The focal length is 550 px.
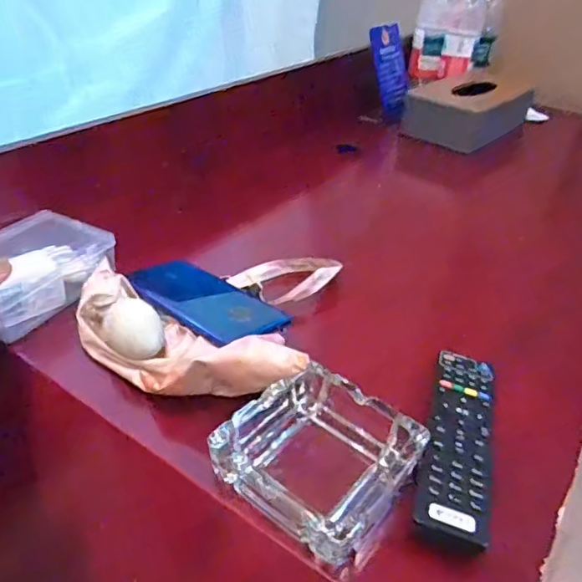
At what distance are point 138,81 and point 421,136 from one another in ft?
1.59

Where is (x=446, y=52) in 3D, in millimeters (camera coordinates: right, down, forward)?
(285, -438, 1005)

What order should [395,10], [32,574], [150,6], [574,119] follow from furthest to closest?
[395,10]
[574,119]
[150,6]
[32,574]

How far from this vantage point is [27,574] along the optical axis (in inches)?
16.98

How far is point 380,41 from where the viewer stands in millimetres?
900

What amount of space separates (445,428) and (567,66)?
0.99 m

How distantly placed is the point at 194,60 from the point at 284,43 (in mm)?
219

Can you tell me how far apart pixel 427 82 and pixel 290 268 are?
0.68 meters

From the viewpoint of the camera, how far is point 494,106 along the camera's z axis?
955 mm

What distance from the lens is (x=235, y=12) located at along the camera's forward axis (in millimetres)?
995

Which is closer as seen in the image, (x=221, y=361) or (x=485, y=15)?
(x=221, y=361)

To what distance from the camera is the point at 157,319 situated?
41.8 cm

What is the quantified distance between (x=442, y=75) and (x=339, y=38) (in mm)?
529

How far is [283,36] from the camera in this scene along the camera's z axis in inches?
42.28

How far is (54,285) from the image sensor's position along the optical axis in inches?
18.10

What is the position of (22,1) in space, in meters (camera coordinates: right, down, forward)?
(-0.316, -0.342, 0.646)

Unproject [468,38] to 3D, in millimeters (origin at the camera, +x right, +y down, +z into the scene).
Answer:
(316, -450, 975)

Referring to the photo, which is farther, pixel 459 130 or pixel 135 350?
pixel 459 130

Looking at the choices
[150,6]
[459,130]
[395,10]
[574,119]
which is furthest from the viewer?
[395,10]

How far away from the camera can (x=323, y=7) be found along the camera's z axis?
4.697 ft

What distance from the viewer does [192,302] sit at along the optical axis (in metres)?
0.45

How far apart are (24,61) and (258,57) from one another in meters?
0.49
